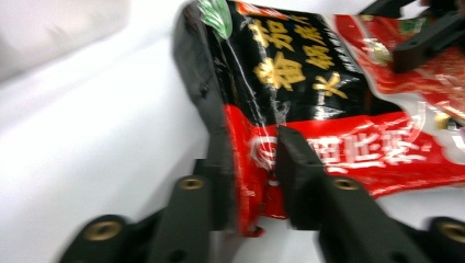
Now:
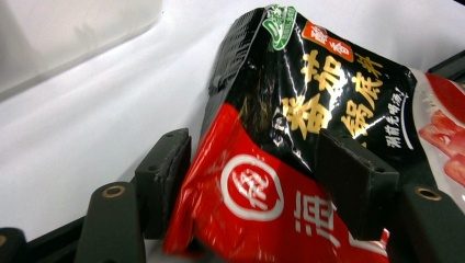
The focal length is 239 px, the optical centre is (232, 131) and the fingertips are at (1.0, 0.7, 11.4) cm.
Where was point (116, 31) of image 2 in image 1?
[87, 30]
